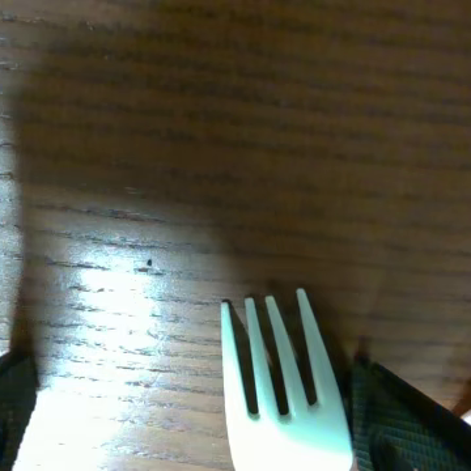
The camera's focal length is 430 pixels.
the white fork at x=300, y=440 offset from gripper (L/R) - 0.023 m right
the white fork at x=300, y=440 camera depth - 0.086 m
